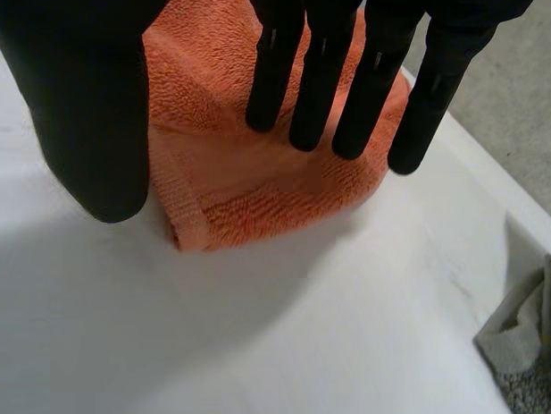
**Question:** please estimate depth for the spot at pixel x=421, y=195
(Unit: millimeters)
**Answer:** Close to 256 millimeters.

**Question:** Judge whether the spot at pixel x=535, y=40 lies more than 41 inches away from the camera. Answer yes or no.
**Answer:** no

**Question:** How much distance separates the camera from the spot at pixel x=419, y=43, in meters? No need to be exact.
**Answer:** 0.53 meters.

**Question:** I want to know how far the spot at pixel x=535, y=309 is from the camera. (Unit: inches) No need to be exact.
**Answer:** Estimated at 9 inches.

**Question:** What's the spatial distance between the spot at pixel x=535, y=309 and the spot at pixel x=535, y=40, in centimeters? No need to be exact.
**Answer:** It's about 40 centimeters.

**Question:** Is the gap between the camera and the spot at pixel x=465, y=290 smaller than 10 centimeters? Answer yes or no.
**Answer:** no

